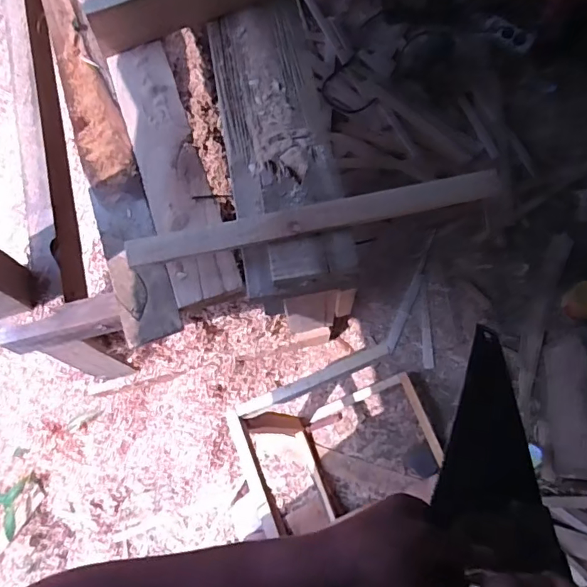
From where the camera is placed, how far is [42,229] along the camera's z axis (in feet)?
2.363

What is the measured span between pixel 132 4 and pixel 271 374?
0.895 meters

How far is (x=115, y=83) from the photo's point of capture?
2.549 feet

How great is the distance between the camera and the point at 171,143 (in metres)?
0.748

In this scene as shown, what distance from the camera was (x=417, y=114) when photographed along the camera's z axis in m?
1.443

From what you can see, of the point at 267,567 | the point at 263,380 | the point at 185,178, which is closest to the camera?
the point at 267,567

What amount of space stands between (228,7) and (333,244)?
46.5 cm

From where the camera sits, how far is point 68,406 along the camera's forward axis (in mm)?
1346

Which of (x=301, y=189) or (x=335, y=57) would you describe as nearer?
(x=301, y=189)

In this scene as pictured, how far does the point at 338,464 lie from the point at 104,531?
2.272 feet

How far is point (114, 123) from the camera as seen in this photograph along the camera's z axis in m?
0.752

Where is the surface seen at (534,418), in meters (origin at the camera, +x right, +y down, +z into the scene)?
(0.633, 0.329, 1.292)

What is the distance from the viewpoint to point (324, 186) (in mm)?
688

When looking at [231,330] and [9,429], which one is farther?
[9,429]

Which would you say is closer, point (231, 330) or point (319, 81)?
point (231, 330)

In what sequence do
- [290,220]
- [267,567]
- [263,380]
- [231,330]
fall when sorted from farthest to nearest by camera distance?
[263,380] > [231,330] > [290,220] > [267,567]

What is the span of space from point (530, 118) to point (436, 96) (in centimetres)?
32.0

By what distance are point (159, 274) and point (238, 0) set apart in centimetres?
49.3

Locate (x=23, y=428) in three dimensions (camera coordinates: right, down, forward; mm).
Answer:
(-786, 393, 1427)

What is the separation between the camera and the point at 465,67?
4.880 ft

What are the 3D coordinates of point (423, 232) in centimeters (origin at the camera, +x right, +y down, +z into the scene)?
(36.9, -17.4, 139.6)

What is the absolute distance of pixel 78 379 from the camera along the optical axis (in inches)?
51.25

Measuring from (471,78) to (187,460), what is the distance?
1388 millimetres
